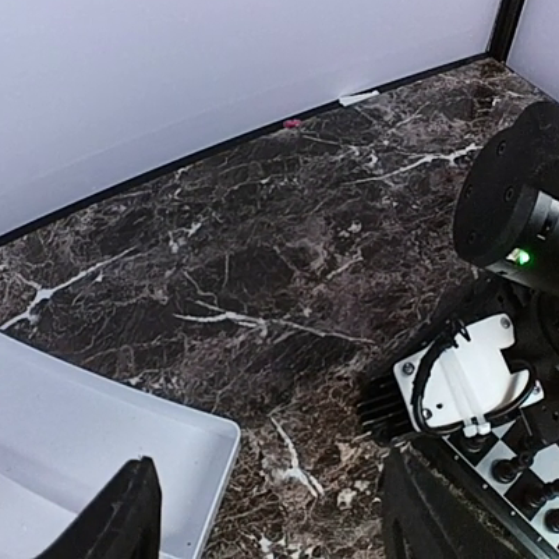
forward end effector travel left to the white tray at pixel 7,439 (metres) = 0.161
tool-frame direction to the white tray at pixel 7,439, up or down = down
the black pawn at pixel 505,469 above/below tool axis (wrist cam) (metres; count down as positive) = +0.191
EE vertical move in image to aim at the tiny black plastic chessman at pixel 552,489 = down
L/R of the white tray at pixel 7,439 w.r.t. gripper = left
